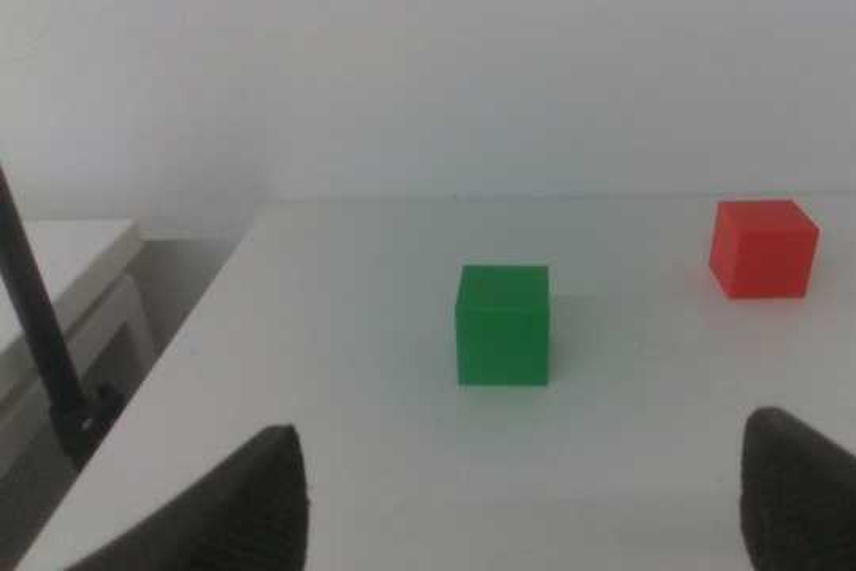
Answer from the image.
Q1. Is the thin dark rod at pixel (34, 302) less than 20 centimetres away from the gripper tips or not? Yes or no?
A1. no

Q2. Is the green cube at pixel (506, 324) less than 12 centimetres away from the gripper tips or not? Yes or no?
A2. no

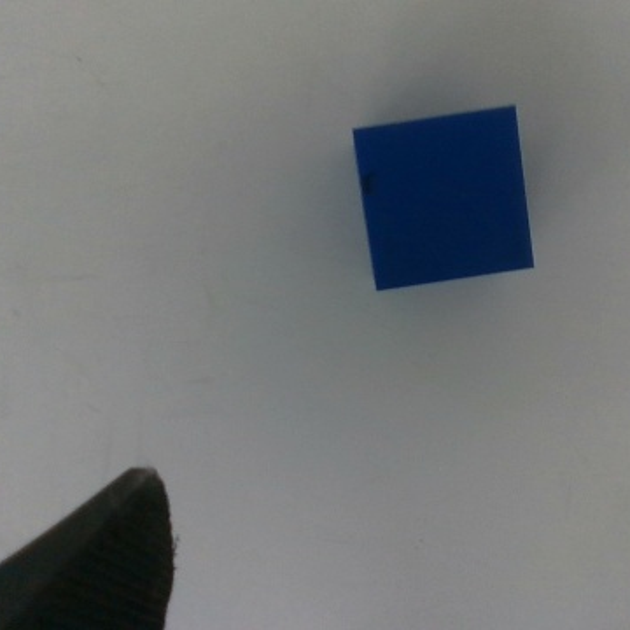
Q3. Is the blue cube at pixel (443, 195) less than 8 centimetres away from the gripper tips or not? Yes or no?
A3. no

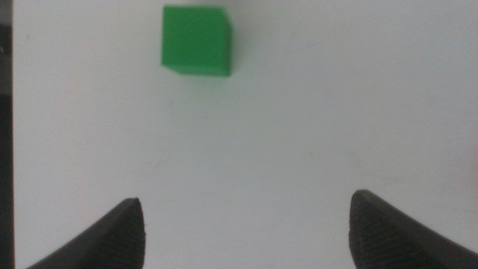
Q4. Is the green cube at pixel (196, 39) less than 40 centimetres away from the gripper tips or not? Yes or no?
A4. yes

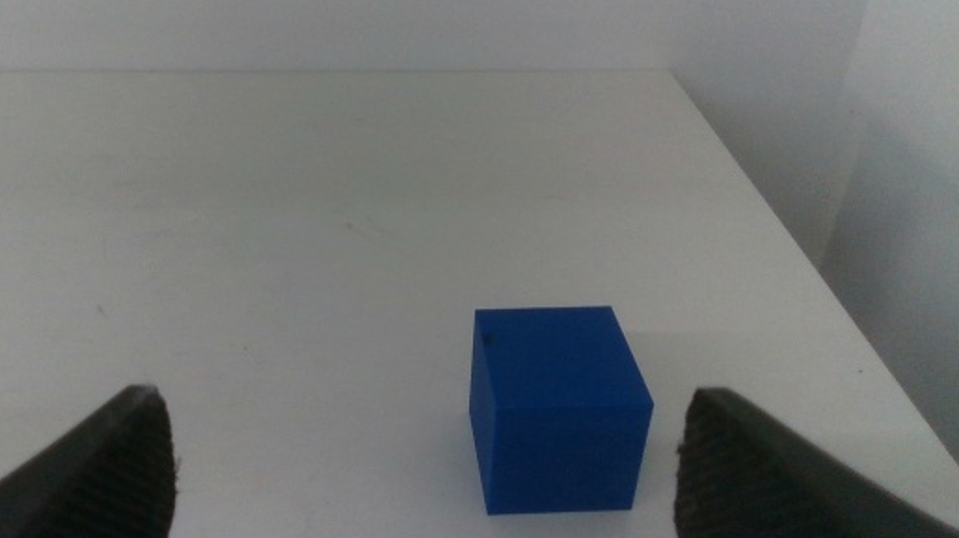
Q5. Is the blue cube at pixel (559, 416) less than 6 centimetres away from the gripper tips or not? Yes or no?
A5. no

